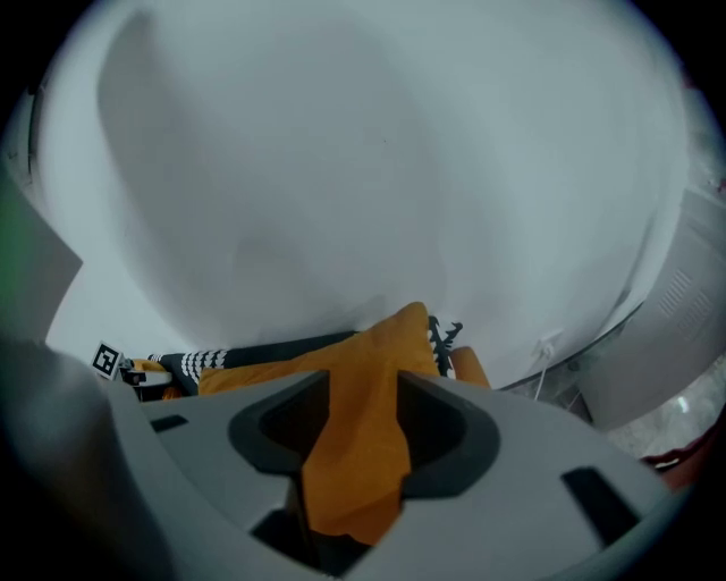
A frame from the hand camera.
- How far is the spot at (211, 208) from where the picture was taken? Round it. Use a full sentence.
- From the lens, the spot at (211, 208) is about 17 centimetres away.
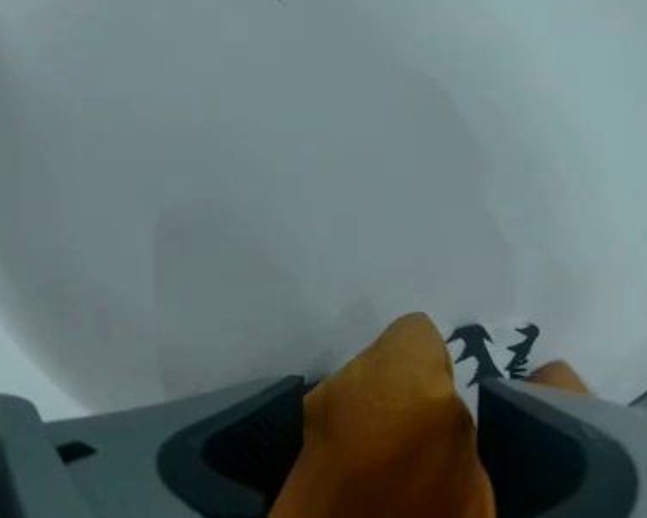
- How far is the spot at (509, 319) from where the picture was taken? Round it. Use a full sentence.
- From the lens, the spot at (509, 319) is about 17 centimetres away.
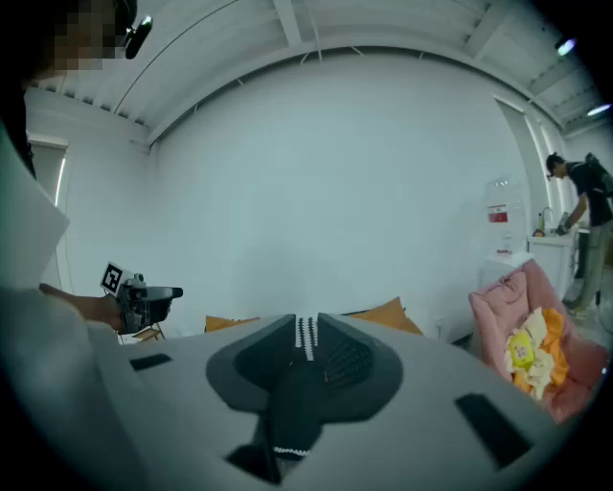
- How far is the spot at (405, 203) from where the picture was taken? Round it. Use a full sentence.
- From the lens, the spot at (405, 203) is about 76 centimetres away.
